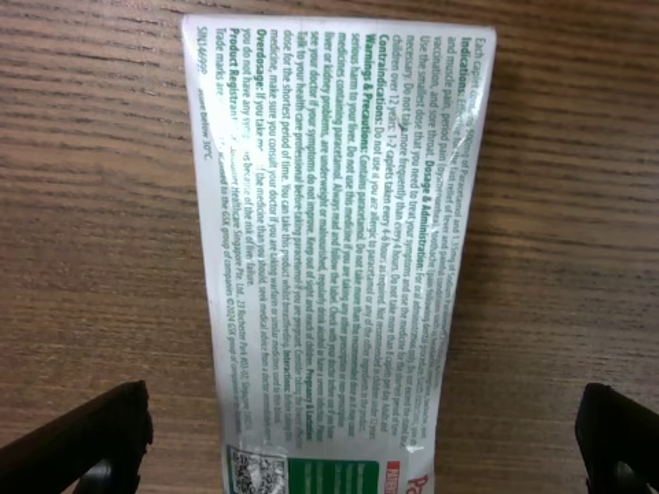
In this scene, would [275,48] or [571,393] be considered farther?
[571,393]

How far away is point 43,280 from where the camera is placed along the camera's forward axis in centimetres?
12.4

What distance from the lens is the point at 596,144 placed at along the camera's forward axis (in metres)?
0.10

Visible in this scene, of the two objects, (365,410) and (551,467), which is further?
(551,467)

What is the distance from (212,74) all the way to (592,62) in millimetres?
79

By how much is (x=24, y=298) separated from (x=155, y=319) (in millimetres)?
36

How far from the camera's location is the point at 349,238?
0.08 m

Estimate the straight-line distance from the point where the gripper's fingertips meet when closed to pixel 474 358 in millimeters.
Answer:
41

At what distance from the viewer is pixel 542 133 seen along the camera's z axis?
98mm

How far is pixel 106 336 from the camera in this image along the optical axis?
0.13 meters

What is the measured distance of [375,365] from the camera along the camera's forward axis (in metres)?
0.09

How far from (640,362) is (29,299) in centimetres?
16.8

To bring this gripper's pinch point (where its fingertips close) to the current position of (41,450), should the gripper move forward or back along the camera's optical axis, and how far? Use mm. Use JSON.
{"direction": "back", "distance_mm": 26}

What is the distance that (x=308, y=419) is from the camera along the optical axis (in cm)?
9.3

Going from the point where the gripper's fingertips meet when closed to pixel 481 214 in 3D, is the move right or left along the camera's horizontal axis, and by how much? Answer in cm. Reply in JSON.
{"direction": "right", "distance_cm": 3.0}

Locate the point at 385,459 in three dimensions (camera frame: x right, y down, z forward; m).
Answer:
(0.012, 0.046, 0.095)

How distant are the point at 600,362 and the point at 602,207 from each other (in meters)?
0.04

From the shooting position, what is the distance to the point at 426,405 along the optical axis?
0.295 feet

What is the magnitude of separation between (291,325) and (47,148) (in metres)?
0.08

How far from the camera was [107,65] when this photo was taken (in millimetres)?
104

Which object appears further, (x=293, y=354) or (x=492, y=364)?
(x=492, y=364)

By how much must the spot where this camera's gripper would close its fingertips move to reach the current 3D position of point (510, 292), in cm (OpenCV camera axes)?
(4.0, -2.2, 1.7)

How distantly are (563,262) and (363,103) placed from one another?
69mm

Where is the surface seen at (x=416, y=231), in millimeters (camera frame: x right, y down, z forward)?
(16, -3, 79)

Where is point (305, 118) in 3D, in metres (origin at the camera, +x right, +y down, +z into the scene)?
(-0.004, -0.022, 0.076)
